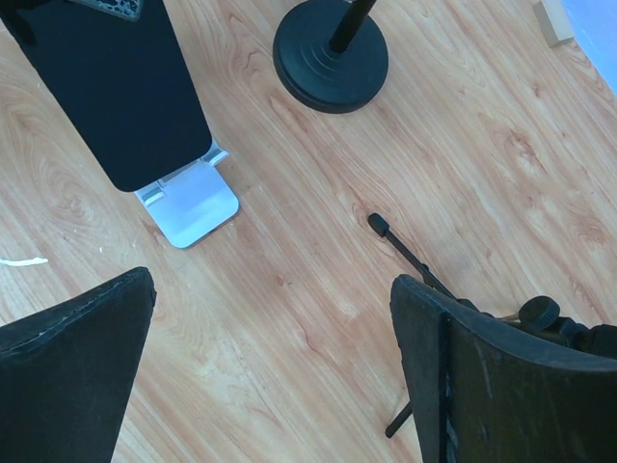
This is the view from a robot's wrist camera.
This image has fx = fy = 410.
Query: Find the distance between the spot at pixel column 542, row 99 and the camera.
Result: The camera is 46.3cm from the spot at pixel column 542, row 99.
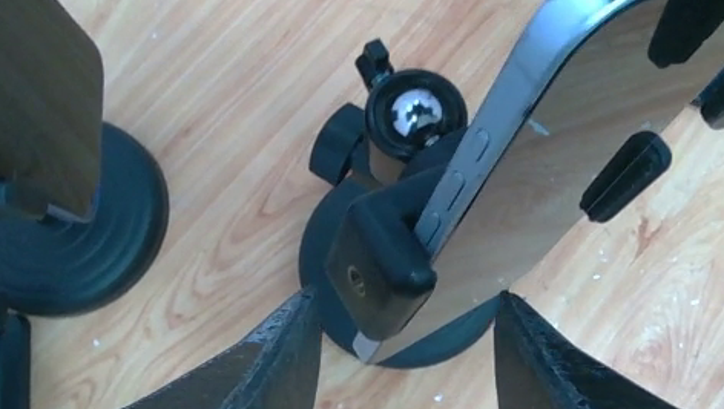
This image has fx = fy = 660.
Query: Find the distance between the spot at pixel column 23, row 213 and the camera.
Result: The camera is 20.1cm from the spot at pixel column 23, row 213.
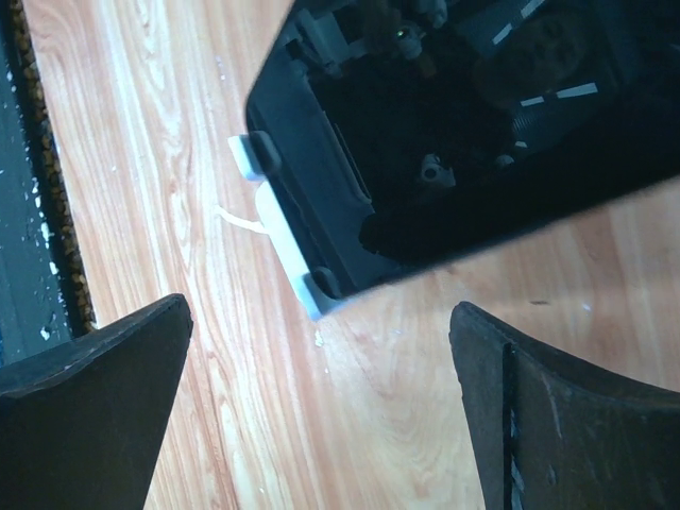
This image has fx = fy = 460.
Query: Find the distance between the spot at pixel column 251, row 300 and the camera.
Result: The camera is 23.5cm from the spot at pixel column 251, row 300.
